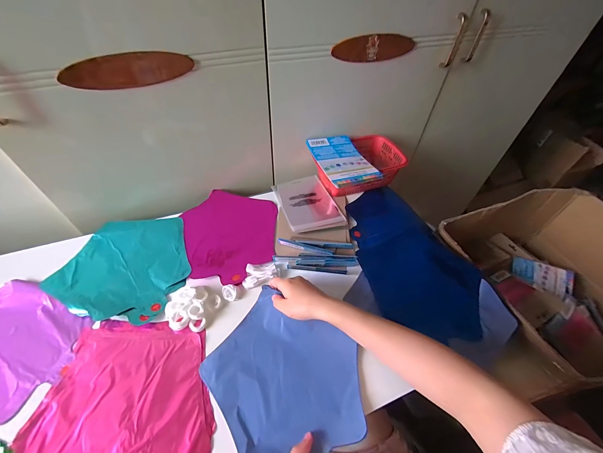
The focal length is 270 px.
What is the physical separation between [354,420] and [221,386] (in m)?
0.192

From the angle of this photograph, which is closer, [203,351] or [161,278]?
[203,351]

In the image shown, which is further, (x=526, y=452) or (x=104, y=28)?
(x=104, y=28)

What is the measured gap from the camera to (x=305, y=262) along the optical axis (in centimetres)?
51.1

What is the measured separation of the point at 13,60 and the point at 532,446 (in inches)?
35.74

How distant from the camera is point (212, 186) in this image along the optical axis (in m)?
0.718

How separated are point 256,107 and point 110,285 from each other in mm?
508

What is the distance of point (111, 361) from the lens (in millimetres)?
405

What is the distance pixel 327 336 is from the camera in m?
0.431

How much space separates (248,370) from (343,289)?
210 millimetres

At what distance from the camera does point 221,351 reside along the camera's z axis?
41.8 cm

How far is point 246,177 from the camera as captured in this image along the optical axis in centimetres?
74.5

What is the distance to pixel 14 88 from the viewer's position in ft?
1.296

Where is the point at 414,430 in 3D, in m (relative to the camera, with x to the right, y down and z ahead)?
(0.441, 0.795, 1.041)

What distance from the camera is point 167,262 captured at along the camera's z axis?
525mm

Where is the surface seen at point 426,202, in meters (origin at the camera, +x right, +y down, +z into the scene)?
(0.695, -0.133, 1.483)

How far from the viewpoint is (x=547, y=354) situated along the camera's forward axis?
18.61 inches

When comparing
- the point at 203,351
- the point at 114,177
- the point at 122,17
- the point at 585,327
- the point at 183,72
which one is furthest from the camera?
the point at 122,17

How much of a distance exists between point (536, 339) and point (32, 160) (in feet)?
3.137

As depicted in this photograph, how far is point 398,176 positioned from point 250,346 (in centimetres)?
132.9

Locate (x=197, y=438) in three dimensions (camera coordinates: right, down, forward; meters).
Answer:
(-0.137, 0.278, 0.350)

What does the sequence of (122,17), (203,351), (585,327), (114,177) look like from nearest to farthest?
(203,351)
(114,177)
(585,327)
(122,17)

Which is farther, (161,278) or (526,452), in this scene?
(161,278)
